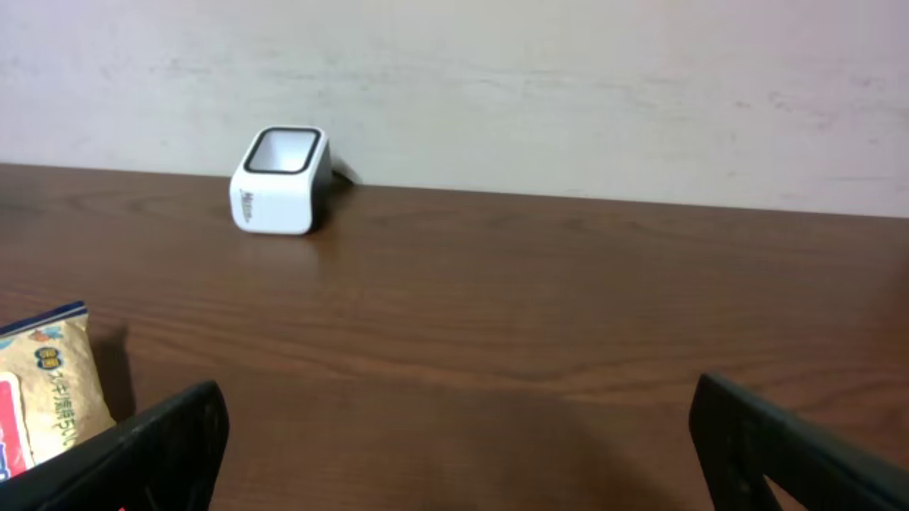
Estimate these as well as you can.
[request] Which way across the photo must the snack bag at (46, 349) be dragged so that it reaches the small white barcode scanner? Answer right or left.
[reply] right
[request] Destination is the snack bag at (46, 349). Moving the small white barcode scanner there: closer to the camera or farther from the camera?
[reply] closer
[request] Using the snack bag at (46, 349) as the anchor, which vertical direction in the image is the small white barcode scanner? Answer up or down.
[reply] up
